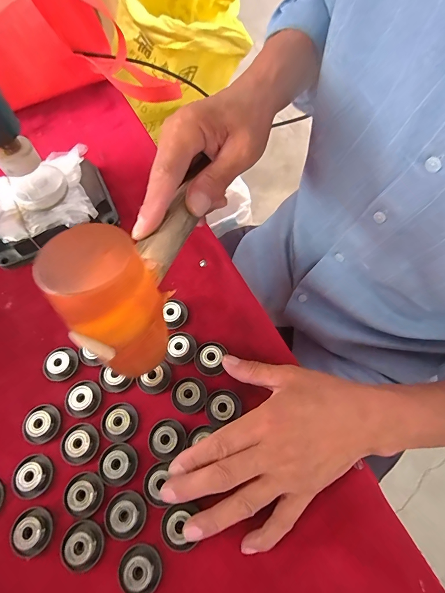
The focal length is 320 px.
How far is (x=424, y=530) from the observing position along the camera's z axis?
0.810 meters

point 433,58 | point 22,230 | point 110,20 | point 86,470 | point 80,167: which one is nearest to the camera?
point 433,58

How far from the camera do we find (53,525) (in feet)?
0.856

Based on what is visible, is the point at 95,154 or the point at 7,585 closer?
the point at 7,585

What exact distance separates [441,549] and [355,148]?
3.312 feet

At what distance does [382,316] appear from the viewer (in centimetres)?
36.0

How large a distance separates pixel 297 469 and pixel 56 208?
0.358 meters

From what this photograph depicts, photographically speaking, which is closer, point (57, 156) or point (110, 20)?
point (57, 156)

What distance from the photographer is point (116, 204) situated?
1.318 feet

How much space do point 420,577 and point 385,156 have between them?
32.8cm

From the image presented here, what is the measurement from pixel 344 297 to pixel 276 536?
0.253 meters

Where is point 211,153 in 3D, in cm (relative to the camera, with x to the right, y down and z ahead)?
(-0.9, -11.1, 24.6)

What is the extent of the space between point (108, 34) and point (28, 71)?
168 millimetres

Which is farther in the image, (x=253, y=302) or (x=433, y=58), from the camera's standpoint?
(x=253, y=302)

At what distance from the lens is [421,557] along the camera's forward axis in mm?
247

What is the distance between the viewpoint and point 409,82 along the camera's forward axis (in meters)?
0.221

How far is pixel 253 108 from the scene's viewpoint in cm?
24.7

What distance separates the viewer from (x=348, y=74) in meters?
0.260

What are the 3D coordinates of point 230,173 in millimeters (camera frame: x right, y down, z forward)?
(6, -96, 247)

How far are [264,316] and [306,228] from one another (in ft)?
0.443

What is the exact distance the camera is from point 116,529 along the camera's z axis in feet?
0.825

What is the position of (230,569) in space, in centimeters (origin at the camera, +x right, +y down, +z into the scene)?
(0.6, 21.3, 24.7)

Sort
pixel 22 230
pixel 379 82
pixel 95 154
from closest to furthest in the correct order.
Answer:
pixel 379 82 < pixel 22 230 < pixel 95 154
